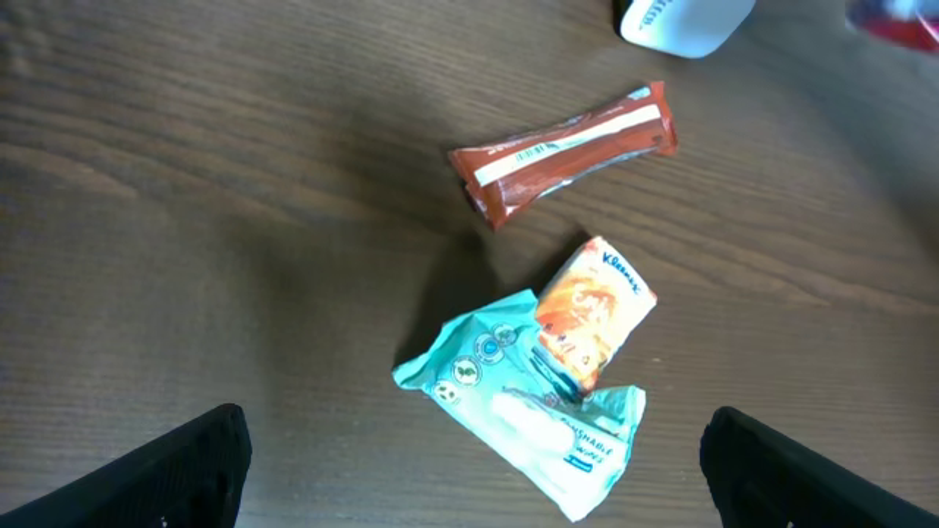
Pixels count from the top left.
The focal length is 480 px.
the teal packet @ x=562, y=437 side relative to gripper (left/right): Right.
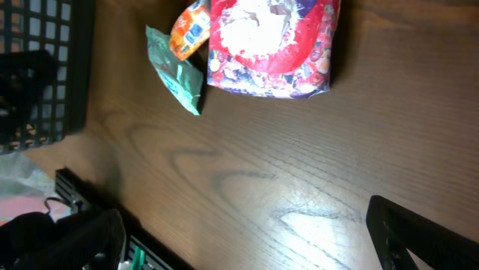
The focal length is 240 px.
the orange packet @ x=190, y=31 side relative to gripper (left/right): Left.
